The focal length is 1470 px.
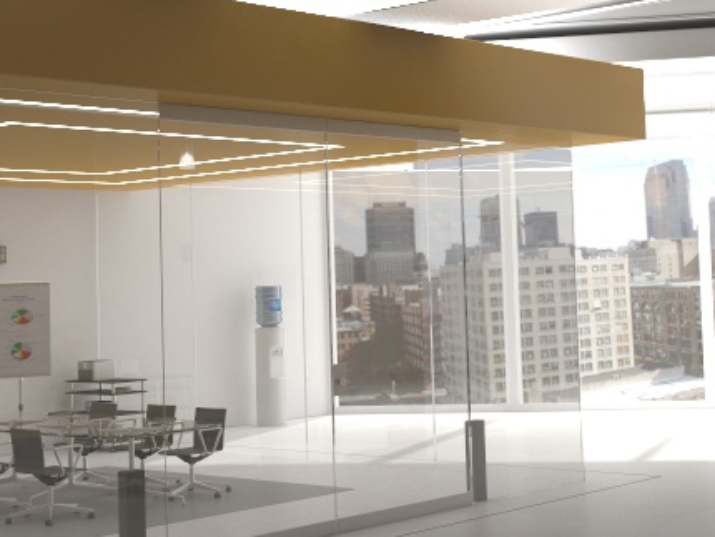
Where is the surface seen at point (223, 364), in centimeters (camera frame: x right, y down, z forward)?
(-98, 70, 1090)

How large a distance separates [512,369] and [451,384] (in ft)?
2.91

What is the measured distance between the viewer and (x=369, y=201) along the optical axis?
12.1 metres

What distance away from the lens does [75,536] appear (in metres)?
9.90

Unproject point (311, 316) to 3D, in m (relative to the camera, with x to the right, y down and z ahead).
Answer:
(-0.36, 0.37, 11.59)

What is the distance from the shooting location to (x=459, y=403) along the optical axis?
12.9 meters

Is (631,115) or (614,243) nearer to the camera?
(631,115)

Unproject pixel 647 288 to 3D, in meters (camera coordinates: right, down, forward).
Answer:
(4.24, 0.29, 21.44)

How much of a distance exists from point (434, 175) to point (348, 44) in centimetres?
191

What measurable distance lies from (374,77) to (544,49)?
3.94 metres

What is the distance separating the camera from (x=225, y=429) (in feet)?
35.7

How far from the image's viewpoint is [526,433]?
44.6 feet

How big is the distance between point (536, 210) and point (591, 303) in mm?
8076

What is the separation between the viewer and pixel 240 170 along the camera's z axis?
1107 centimetres

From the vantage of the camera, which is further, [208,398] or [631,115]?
[631,115]

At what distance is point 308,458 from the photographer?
1152 centimetres

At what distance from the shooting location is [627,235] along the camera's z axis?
21523 mm

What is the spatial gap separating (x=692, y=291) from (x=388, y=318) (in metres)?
10.2

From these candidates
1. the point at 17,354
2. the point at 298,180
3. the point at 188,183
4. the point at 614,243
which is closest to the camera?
the point at 17,354

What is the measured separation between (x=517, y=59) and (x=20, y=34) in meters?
5.15

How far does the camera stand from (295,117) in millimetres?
11499

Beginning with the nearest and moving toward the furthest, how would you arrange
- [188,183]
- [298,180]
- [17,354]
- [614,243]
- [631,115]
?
[17,354] → [188,183] → [298,180] → [631,115] → [614,243]
